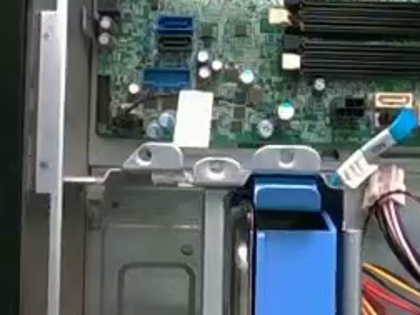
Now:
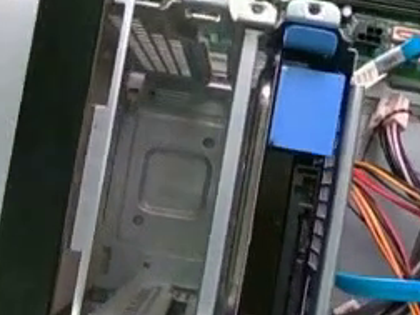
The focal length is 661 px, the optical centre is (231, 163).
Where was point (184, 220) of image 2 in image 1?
out of view
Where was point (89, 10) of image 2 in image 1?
[4, 214]
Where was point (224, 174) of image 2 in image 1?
out of view
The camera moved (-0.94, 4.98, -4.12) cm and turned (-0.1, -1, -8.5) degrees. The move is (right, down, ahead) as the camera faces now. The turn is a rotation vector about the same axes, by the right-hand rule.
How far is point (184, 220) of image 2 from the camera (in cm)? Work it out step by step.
In image 1: out of view, so can't triangulate
Estimated depth ≈ 36.8 cm
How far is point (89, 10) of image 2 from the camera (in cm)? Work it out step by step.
In image 1: (4, 214)
Lens distortion: small
Corrected for the turn = (4, 214) rotated by (0.1, 1, 8.5) degrees = (12, 179)
Disparity in y = 179 − 10 = 169 px
Pixels from centre = 179 − 163 = 16 px
Depth = (focal length × move down − pixels from centre × move ahead) / disparity = (661 × 4.98 − 16 × (-4.12)) / 169 = (3291.78 − (-65.92)) / 169 = 3357.7 / 169 = 19.9 cm
